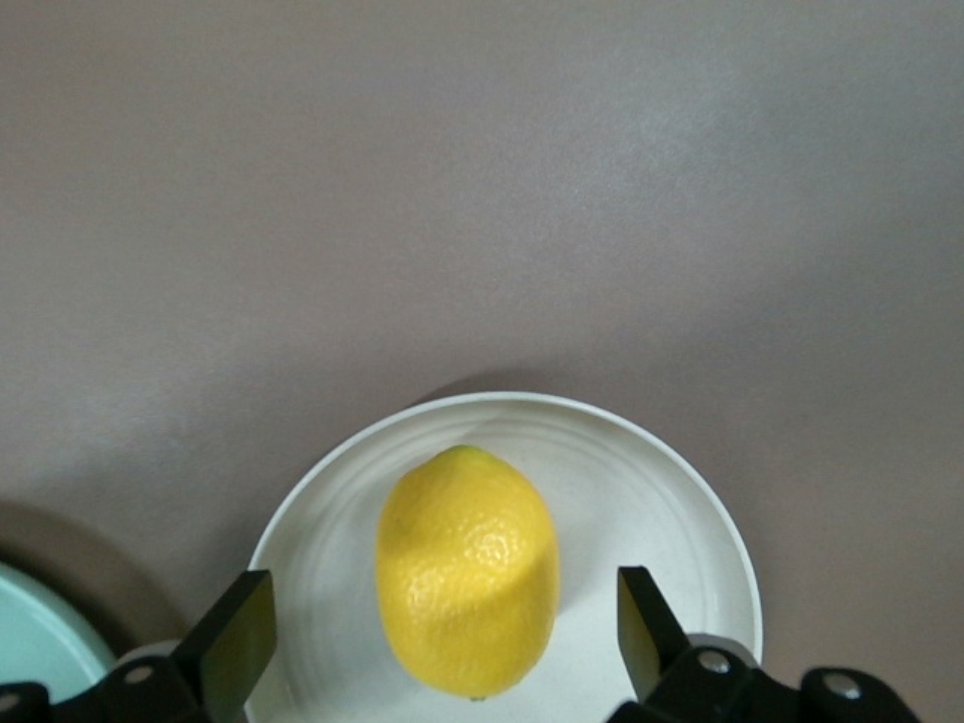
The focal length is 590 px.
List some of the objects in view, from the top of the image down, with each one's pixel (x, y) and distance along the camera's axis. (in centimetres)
white plate: [616, 494]; 23.0 cm
yellow lemon: [467, 559]; 17.7 cm
light green plate: [45, 642]; 22.7 cm

